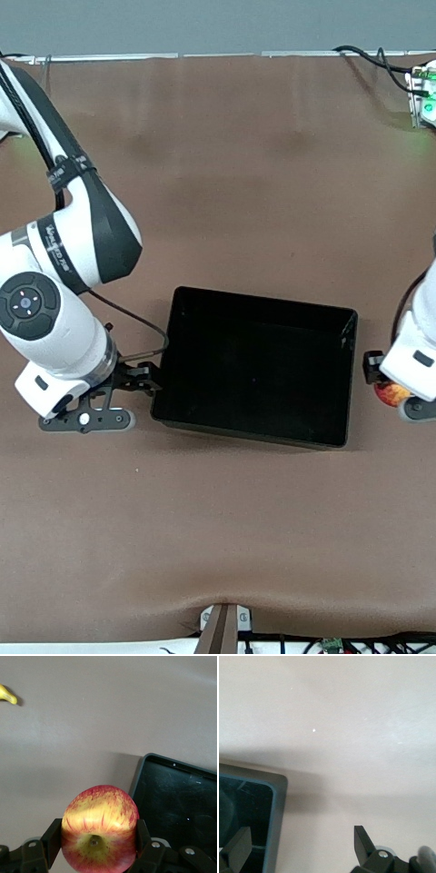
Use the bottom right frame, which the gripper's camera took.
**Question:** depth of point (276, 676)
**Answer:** Approximately 28 cm.

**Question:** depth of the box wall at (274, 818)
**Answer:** Approximately 22 cm.

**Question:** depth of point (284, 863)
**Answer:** Approximately 31 cm.

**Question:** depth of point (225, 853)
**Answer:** Approximately 11 cm.

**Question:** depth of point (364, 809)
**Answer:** Approximately 30 cm.

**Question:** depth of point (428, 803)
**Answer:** Approximately 29 cm.

